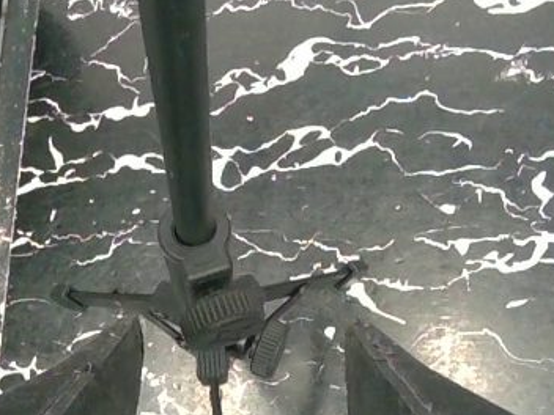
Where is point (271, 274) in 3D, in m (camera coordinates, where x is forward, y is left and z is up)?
(0.340, 0.003, -0.037)

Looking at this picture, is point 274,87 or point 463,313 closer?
point 463,313

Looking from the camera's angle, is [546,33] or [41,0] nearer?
[546,33]

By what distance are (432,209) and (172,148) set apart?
0.238 metres

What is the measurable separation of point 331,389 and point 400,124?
0.149 m

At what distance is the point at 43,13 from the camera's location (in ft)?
1.352

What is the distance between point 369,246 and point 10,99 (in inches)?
10.10

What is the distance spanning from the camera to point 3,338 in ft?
1.174

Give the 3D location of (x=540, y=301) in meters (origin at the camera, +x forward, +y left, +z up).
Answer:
(0.314, -0.133, -0.047)

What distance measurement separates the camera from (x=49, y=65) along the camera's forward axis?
0.403m

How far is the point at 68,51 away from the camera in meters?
0.400

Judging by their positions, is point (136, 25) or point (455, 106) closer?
point (455, 106)

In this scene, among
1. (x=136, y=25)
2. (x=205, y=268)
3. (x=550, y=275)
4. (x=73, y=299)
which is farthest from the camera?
(x=136, y=25)

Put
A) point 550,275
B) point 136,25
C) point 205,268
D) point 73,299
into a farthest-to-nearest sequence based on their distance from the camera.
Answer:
point 136,25, point 73,299, point 550,275, point 205,268

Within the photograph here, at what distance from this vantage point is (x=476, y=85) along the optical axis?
0.348 meters

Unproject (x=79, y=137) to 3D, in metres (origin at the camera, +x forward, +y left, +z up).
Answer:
(0.383, 0.123, 0.043)

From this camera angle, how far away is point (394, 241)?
334 mm

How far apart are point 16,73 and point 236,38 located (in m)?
0.154

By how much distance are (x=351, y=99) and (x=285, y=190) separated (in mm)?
64

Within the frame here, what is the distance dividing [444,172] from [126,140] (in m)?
0.187

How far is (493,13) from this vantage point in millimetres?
357

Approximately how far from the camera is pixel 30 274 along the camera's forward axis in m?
0.365

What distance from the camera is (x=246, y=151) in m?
0.361
